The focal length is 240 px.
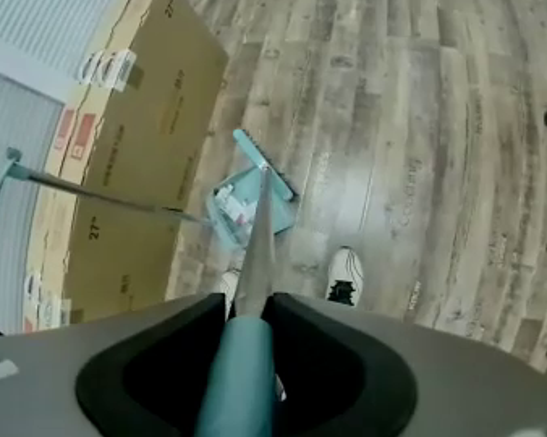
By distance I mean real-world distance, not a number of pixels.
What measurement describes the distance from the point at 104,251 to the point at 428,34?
50.66 inches

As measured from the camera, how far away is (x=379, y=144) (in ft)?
2.340

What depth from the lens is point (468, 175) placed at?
0.635 metres

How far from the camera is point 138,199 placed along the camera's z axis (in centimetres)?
66.4

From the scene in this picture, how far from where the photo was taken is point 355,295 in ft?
2.226

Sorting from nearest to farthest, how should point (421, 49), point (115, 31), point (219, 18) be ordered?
point (115, 31) → point (421, 49) → point (219, 18)

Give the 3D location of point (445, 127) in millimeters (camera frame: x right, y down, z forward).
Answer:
(551, -266, 653)

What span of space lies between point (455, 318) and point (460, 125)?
0.585m

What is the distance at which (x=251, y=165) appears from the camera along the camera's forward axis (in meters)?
0.832

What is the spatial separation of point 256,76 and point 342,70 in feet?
1.082

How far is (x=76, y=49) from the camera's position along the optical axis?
0.521m

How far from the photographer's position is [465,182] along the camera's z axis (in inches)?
25.15

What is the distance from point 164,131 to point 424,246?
0.866 meters

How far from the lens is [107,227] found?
0.586m

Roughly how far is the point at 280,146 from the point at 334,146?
0.181 metres

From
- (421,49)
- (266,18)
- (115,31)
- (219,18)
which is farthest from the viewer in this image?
(219,18)

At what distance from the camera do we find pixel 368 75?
2.370 ft

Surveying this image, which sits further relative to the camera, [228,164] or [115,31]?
[228,164]

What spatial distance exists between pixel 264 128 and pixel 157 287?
71.0 centimetres

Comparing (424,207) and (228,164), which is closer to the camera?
(424,207)

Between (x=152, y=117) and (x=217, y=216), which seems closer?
(x=152, y=117)

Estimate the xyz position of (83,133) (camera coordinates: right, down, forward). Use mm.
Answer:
(-485, -202, 487)

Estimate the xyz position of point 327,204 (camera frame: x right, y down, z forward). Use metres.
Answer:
(0.170, -0.041, 0.757)
